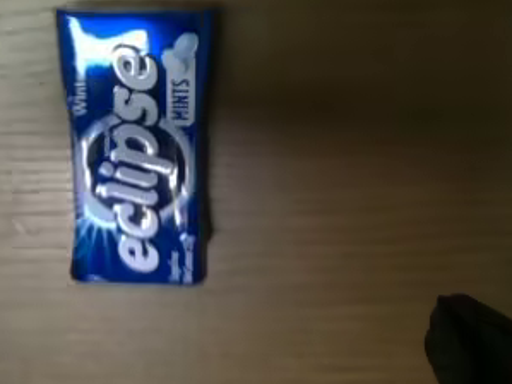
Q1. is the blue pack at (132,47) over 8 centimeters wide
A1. no

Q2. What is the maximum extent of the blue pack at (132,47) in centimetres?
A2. It's about 7.6 centimeters long.

